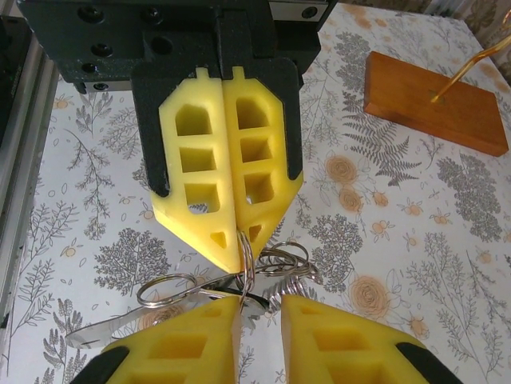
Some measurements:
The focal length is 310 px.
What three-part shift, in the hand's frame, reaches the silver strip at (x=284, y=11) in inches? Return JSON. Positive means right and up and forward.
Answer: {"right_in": 0.4, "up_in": 3.3, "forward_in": 2.5}
